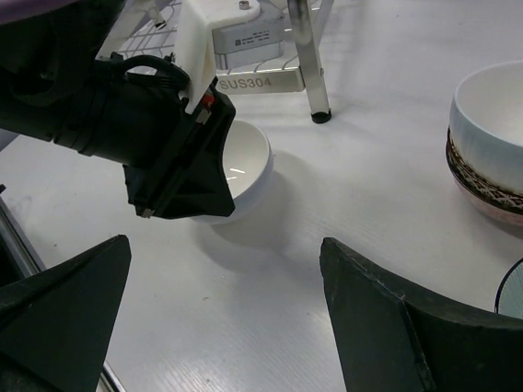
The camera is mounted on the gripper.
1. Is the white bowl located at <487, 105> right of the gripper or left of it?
right
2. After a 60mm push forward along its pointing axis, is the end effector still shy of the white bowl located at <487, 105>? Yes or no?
yes
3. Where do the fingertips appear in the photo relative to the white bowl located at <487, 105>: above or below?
below
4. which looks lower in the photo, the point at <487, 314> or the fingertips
the point at <487, 314>
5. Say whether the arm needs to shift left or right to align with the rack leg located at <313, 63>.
right
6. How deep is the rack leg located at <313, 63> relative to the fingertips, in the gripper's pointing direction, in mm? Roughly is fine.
about 267mm
